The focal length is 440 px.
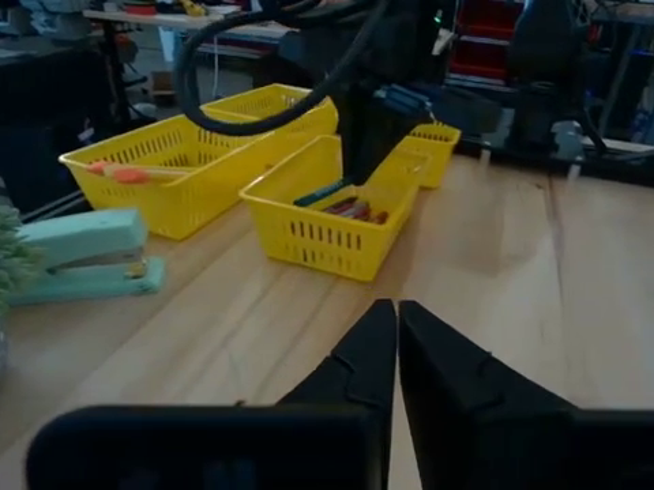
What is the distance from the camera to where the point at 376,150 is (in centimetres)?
34.2

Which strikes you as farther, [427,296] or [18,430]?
[427,296]

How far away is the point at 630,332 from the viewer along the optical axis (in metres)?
0.283

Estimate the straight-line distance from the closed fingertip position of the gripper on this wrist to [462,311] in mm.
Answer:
208

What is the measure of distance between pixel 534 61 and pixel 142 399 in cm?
50.0

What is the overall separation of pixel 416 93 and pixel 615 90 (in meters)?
3.204

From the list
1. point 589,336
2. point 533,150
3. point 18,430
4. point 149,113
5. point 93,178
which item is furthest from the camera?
point 149,113

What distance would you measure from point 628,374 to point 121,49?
2.909 meters

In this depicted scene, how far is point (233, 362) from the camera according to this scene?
0.259 m

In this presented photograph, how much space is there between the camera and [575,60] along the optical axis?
1.536 feet

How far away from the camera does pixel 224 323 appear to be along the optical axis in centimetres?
28.7

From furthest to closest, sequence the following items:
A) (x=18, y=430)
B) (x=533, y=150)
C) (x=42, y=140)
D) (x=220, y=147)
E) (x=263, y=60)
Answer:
1. (x=263, y=60)
2. (x=42, y=140)
3. (x=533, y=150)
4. (x=220, y=147)
5. (x=18, y=430)

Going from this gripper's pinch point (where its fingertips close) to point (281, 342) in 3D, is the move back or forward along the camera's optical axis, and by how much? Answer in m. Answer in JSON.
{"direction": "forward", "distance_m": 0.165}

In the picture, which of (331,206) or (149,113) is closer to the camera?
(331,206)

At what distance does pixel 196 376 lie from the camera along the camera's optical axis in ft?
0.820

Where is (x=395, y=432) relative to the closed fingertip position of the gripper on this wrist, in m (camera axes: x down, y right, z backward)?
(0.075, 0.016, -0.112)

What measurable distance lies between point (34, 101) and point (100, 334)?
195.0 centimetres

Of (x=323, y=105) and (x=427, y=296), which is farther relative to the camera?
(x=323, y=105)

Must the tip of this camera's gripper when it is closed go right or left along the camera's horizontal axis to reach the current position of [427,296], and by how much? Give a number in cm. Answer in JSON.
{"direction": "right", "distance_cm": 5.4}

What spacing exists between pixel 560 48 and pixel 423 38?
25.9 cm

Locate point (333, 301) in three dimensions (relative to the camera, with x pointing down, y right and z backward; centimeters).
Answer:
(3.9, 0.5, -30.7)

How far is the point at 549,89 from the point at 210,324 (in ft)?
1.510

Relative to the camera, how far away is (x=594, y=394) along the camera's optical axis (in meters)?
0.240

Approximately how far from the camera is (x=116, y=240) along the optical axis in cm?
28.9

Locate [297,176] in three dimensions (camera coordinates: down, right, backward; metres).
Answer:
(-0.060, -0.025, -0.390)

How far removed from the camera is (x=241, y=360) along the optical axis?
0.260m

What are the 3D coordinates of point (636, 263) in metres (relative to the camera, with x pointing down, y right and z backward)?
(0.016, 0.266, -0.356)
